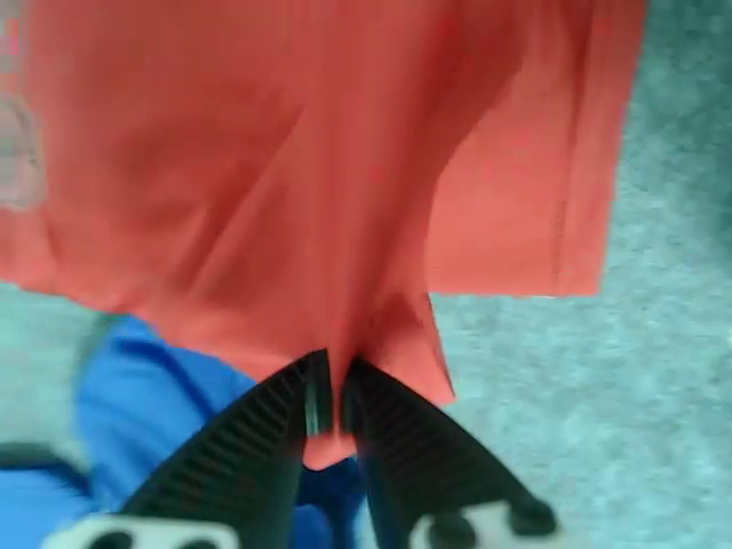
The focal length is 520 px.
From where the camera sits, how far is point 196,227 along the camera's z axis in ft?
0.60

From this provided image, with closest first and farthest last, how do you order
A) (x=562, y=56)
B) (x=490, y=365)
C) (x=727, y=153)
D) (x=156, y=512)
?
(x=156, y=512), (x=562, y=56), (x=727, y=153), (x=490, y=365)

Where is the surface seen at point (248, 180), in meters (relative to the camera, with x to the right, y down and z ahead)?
(-0.040, -0.033, 0.178)

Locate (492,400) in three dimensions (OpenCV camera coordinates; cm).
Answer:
(5.6, 5.5, 22.5)

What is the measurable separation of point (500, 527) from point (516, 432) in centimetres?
17.0

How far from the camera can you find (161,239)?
0.18 m

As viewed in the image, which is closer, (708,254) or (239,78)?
(239,78)

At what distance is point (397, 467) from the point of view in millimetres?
91

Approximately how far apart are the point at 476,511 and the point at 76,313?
0.20 metres

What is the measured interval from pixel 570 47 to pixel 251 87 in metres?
0.10

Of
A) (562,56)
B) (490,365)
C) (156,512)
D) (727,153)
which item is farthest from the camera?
(490,365)

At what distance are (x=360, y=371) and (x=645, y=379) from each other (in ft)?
0.49

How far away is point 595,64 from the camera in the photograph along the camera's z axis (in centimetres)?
16.0

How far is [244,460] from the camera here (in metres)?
0.09

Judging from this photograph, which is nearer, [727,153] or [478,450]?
[478,450]

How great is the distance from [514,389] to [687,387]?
7.2cm

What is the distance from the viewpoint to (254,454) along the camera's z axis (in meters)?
0.10

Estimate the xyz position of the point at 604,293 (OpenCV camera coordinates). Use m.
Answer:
(0.095, 0.007, 0.204)

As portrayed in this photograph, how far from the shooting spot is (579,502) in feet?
0.81

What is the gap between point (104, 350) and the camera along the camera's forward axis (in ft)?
0.67

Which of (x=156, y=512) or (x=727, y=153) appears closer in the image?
(x=156, y=512)

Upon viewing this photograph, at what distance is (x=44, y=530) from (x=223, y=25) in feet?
0.83

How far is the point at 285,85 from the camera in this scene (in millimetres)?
169
